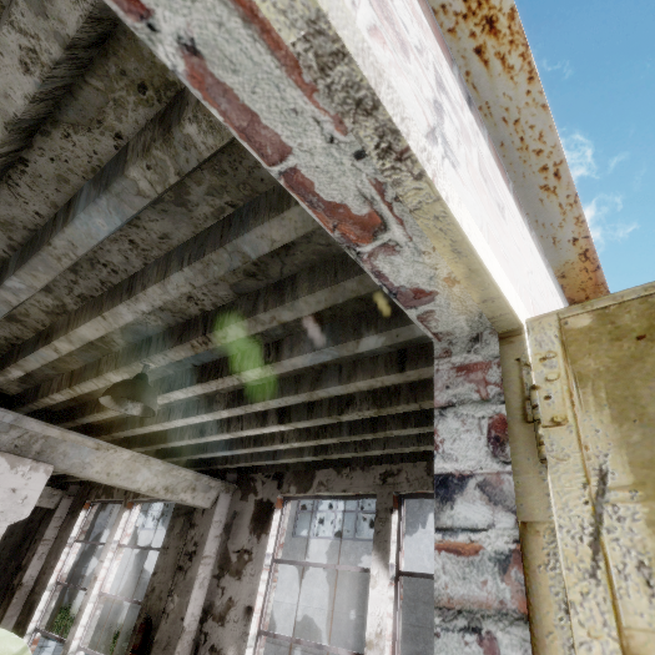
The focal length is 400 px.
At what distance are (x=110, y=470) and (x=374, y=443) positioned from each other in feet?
11.4

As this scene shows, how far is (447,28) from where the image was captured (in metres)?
1.44

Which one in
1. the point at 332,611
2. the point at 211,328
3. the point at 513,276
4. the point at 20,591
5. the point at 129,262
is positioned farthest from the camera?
the point at 332,611

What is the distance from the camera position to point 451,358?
1.34m

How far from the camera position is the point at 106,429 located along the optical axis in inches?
225

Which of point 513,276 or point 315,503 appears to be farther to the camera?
point 315,503

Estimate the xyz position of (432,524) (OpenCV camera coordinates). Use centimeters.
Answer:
(377, 699, 1421)

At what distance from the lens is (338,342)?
2739 millimetres

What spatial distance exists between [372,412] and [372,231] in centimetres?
286

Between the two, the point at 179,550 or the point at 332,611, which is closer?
the point at 179,550

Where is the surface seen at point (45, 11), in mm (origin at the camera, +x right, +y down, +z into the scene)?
(-878, -990, 1280)

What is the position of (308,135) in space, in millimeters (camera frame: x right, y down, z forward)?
(-37, -402, 825)

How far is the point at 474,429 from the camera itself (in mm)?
1162

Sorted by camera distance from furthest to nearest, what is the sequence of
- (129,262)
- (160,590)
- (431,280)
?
(160,590) → (129,262) → (431,280)

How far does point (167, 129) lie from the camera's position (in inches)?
62.3

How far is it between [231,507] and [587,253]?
6.15 meters

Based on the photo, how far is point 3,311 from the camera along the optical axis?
305 cm

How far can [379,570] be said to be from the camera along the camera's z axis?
4447mm

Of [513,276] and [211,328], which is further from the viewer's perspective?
[211,328]

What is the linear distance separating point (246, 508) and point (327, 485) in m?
1.57

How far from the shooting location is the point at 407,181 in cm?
85

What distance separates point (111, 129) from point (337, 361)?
215 cm

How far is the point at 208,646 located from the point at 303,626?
40.5ft
